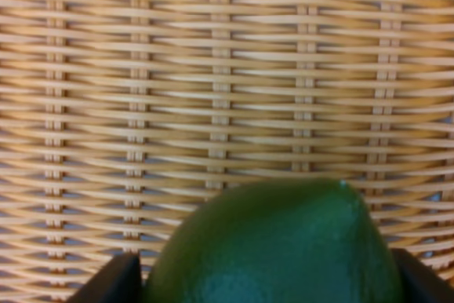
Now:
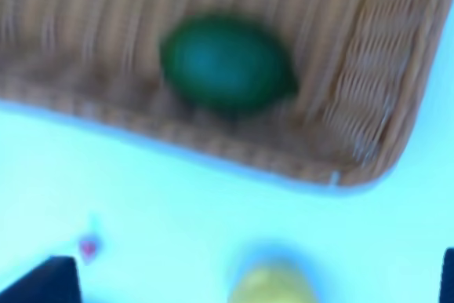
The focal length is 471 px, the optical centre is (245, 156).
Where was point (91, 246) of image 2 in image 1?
out of view
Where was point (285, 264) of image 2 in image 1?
out of view
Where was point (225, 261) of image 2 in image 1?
out of view
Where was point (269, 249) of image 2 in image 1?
out of view
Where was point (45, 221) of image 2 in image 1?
out of view
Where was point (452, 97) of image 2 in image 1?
out of view
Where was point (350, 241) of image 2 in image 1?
out of view
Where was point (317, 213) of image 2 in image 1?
out of view
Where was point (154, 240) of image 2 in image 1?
out of view
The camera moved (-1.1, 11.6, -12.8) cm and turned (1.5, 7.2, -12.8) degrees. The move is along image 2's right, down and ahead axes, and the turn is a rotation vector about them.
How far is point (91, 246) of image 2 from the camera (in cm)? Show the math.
Same point in image 1: out of view, so can't triangulate
Depth by eye ≈ 31.9 cm
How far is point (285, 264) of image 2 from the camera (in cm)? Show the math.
Same point in image 1: out of view, so can't triangulate
Depth by eye ≈ 32.4 cm
